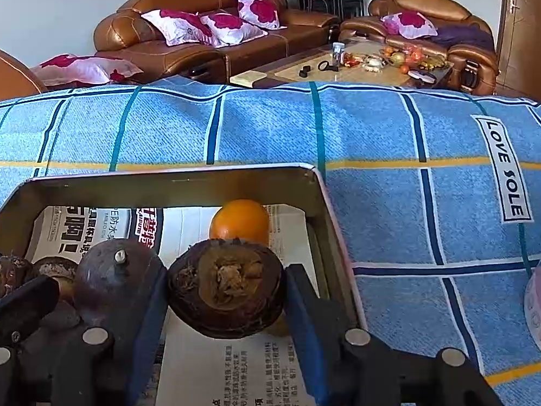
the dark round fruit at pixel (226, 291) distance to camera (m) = 0.105
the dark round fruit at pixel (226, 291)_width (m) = 0.039
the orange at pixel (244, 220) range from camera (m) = 0.181
